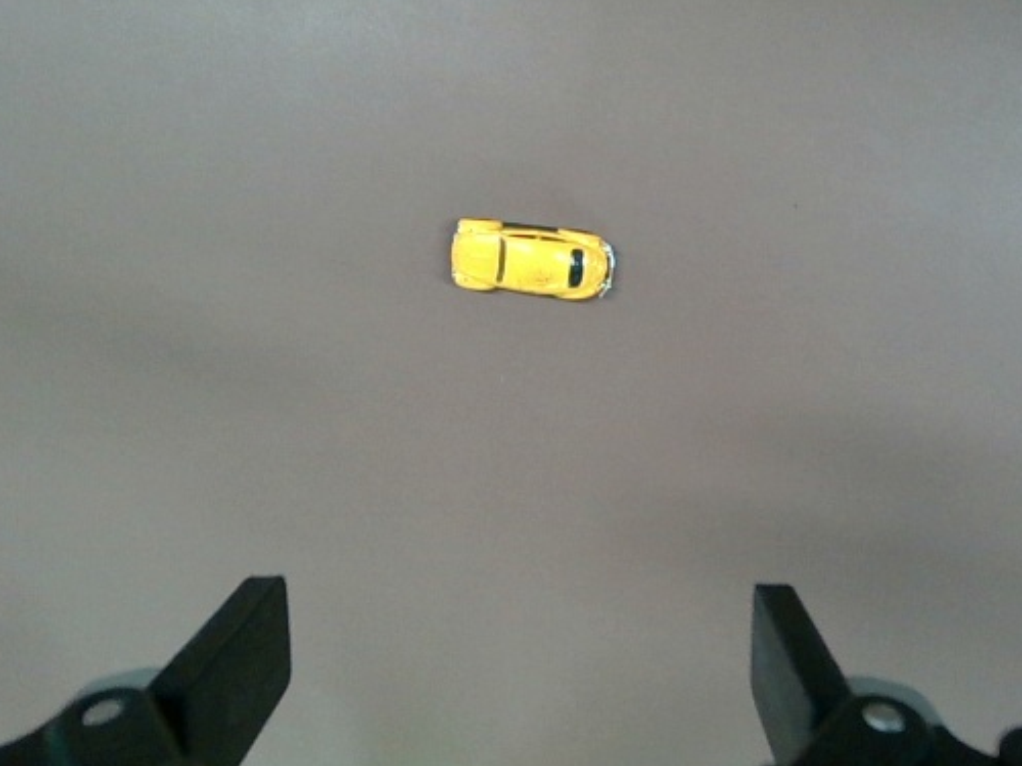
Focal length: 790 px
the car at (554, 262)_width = 45 mm
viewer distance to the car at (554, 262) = 516 mm
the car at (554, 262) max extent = 108 mm
